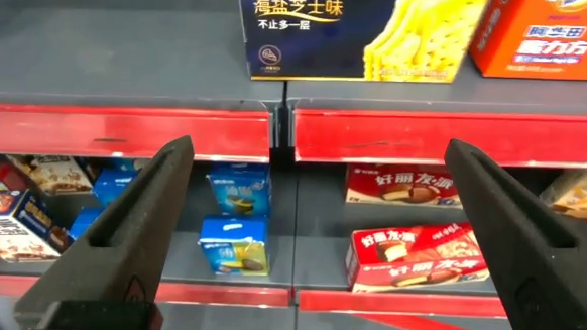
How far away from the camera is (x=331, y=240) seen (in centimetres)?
58.9

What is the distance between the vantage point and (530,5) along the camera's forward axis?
20.9cm

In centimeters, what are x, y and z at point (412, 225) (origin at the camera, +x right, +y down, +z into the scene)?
(21.7, 11.1, 60.1)

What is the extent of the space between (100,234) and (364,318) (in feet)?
1.847

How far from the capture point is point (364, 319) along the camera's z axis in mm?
562

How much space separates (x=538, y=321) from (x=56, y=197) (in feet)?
2.542

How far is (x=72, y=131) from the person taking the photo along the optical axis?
256 mm

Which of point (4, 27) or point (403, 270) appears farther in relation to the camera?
point (403, 270)

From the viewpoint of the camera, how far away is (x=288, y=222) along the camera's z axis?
611mm

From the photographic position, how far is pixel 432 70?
0.242 metres

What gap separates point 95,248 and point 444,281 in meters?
0.551

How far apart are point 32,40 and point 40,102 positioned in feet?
0.299

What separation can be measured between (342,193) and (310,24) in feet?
1.496

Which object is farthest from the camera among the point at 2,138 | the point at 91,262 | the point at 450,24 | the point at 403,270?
the point at 403,270

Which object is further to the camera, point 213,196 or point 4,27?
point 213,196

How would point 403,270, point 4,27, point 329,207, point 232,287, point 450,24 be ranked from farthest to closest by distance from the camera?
point 329,207 > point 232,287 > point 403,270 > point 4,27 > point 450,24

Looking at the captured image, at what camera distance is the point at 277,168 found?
0.680m

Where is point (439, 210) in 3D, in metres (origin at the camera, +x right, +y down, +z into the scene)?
(0.273, 0.085, 0.614)

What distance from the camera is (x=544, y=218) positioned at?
0.084m

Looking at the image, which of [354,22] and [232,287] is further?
[232,287]

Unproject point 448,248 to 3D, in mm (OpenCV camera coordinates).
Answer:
(219, 119, 464)

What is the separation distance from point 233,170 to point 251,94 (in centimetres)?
29.2

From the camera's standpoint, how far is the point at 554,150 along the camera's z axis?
0.778ft
